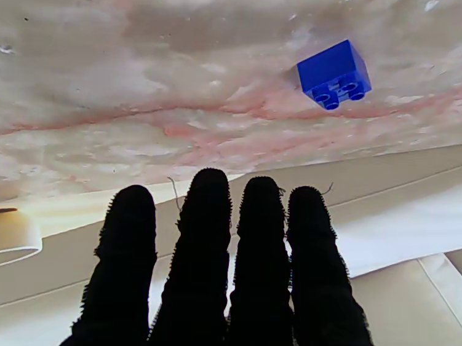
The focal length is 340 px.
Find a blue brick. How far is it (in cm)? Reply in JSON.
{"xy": [334, 74], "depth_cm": 18.8}
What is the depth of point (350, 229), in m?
0.37
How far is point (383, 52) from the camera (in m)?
0.20
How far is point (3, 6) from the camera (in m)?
0.13
